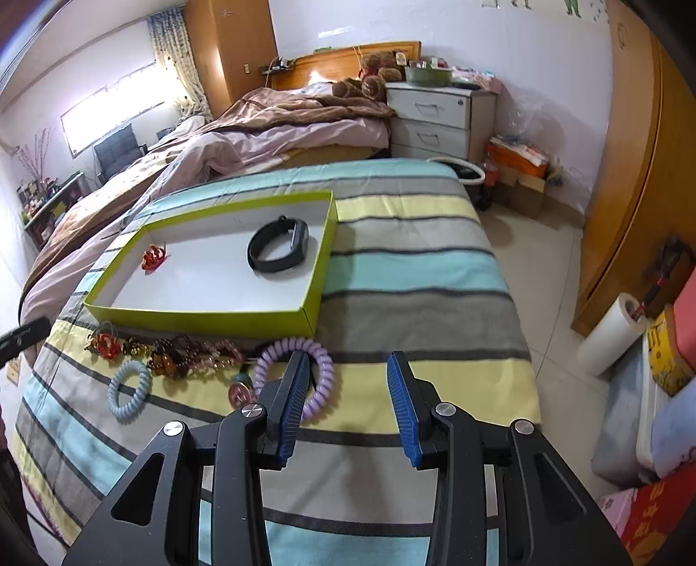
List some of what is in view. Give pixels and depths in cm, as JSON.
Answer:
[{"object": "striped bedspread", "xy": [413, 270], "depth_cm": 20.7}]

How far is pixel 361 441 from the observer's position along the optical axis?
5.06 inches

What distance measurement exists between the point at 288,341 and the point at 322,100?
1.35 metres

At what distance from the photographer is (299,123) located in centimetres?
90.3

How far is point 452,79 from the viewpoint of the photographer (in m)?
0.78

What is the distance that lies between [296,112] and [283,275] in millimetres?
1075

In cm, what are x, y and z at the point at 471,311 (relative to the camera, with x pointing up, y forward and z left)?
(-1.4, 17.3, -8.8)

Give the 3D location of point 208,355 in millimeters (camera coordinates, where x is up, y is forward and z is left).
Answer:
(-45, 170, 99)

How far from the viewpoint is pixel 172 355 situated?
6.41 inches

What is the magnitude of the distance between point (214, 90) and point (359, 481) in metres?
2.88

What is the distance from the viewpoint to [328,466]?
0.396 feet

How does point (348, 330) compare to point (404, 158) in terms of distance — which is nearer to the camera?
point (348, 330)

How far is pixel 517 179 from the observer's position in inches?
38.67

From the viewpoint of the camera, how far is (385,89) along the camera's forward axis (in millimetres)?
927

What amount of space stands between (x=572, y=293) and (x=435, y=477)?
1062mm

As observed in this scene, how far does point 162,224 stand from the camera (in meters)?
0.29

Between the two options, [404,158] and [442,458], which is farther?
[404,158]

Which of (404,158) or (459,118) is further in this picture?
(404,158)
